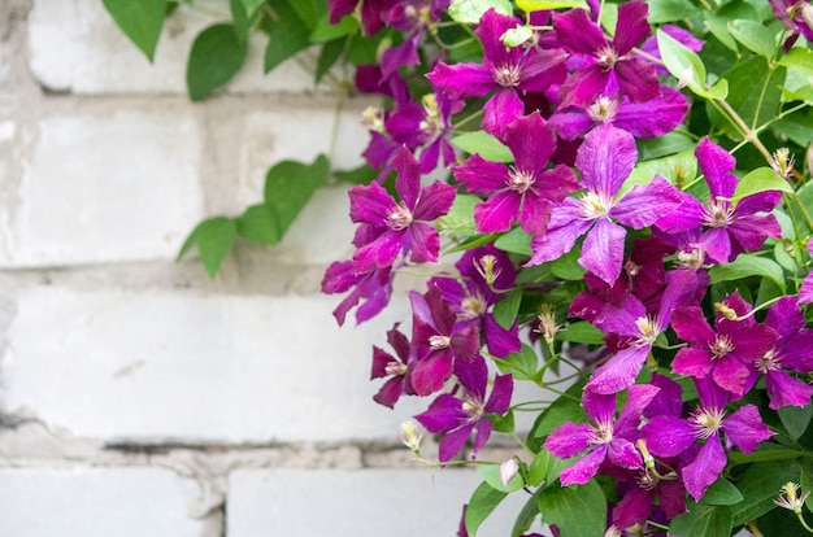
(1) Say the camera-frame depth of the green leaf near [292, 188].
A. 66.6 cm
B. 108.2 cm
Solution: B
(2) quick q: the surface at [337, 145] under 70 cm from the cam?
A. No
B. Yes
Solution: A
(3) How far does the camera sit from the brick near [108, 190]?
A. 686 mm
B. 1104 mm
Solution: B
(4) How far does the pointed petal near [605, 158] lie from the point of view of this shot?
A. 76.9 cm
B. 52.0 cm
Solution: A
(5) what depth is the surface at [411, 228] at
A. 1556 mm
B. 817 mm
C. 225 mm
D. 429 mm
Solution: B
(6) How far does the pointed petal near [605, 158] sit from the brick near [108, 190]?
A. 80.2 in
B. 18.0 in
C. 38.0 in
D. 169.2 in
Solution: B
